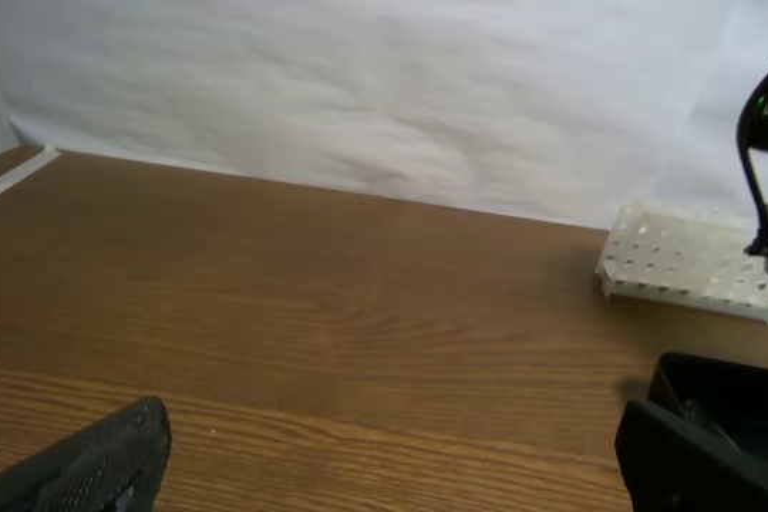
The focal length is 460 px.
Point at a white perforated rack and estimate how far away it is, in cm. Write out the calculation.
Pixel: (676, 262)
Opposite edges: (688, 307), (706, 209)
Apparent span = sqrt((706 - 688)^2 + (307 - 209)^2) = 100 px
True span: about 10.1 cm
Depth = focal length * true span / apparent span = 460 * 10.1 / 100 = 46.5 cm
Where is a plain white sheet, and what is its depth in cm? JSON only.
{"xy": [539, 108], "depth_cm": 56.6}
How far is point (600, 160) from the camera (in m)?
0.589
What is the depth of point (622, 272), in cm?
46.4
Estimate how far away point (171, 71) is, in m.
0.587
